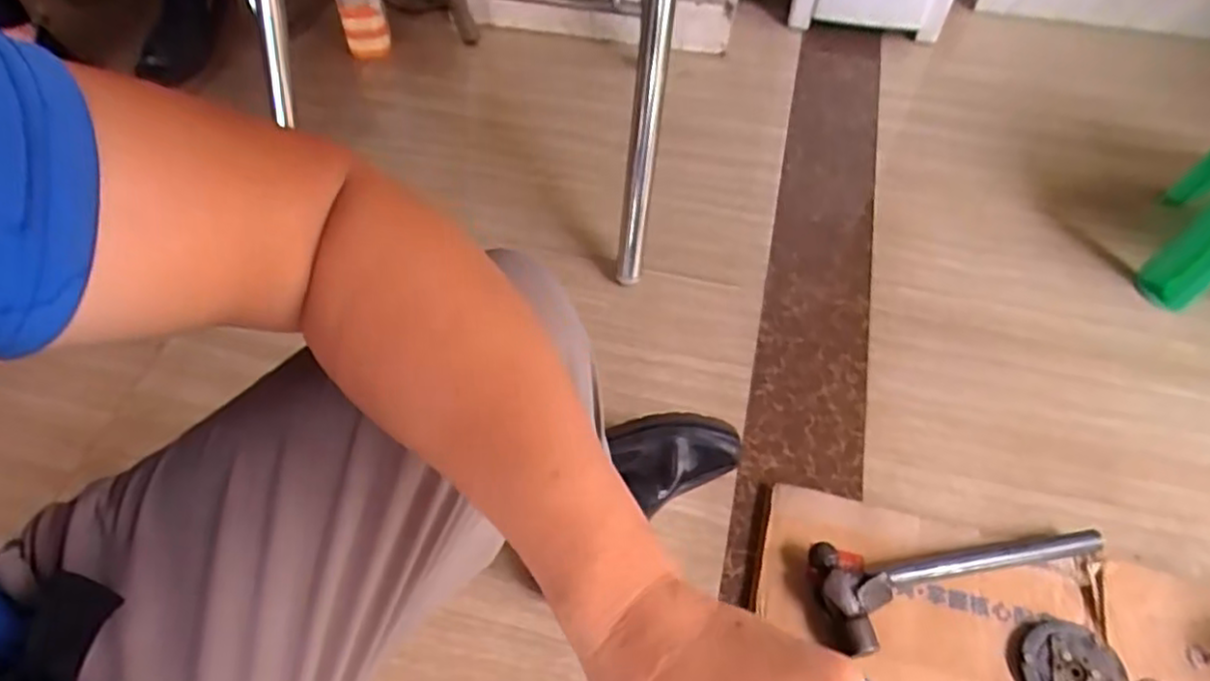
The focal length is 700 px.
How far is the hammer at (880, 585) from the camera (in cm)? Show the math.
Opposite edges: (807, 557), (1104, 543)
True size across the view: about 33.3 cm
Size in the image = sqrt((1104 - 807)^2 + (557 - 543)^2) = 297 px
Distance = focal length * true size / size in the image = 700 * 33.3 / 297 = 78.5 cm
